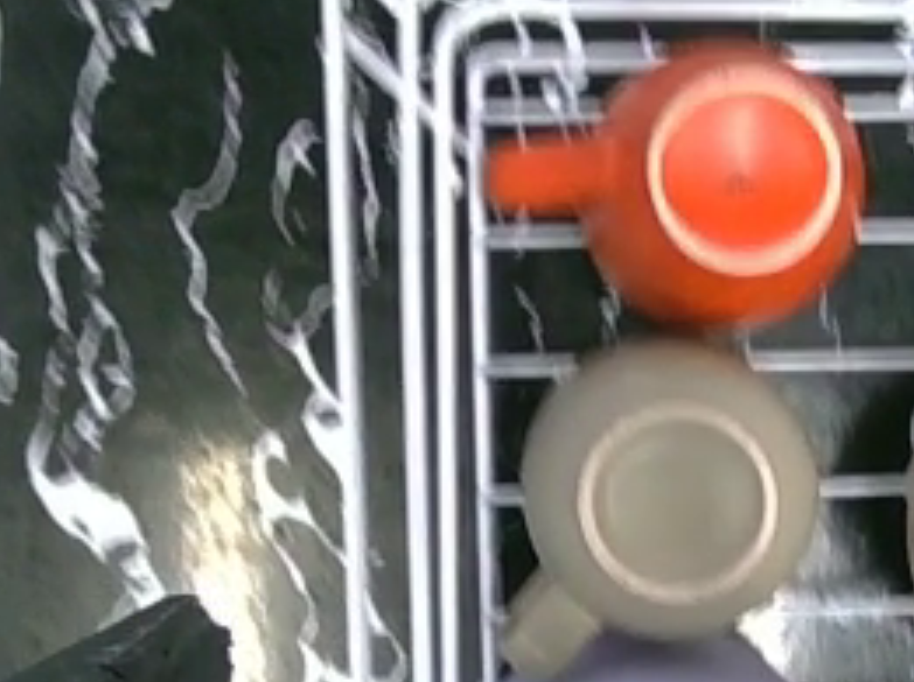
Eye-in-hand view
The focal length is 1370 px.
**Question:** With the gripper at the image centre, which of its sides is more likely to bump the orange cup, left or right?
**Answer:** right

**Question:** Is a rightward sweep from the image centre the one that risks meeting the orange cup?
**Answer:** yes

